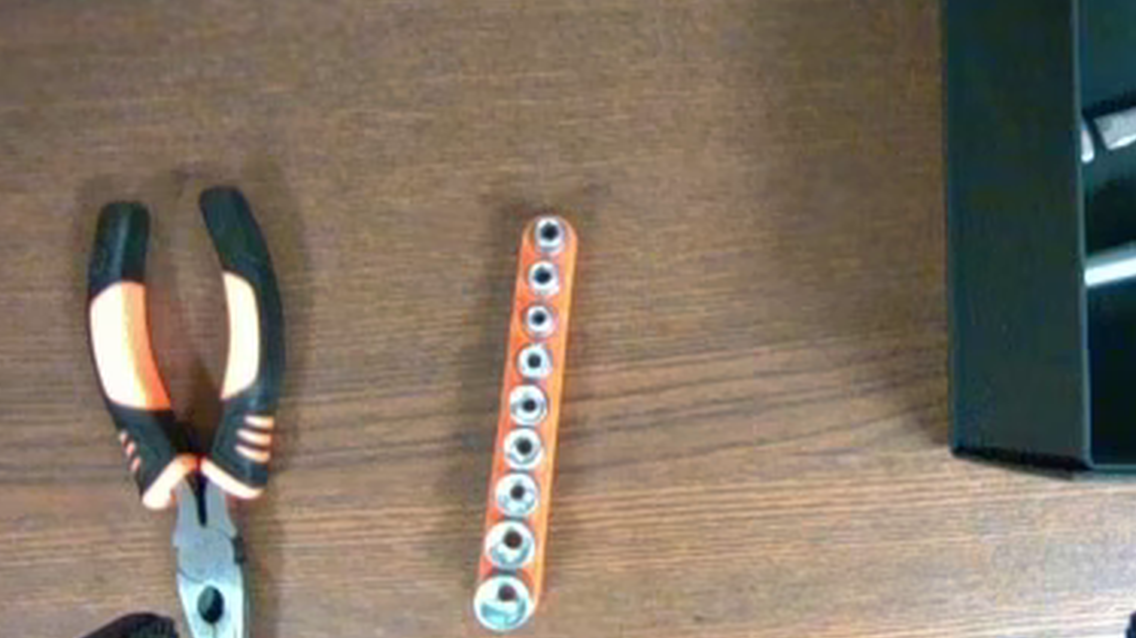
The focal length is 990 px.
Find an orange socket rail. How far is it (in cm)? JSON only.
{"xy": [545, 281], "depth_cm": 29.6}
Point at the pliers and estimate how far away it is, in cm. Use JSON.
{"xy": [186, 478], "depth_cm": 28.3}
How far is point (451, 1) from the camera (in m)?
0.313
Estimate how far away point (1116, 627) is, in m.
0.305
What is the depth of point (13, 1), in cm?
30.8
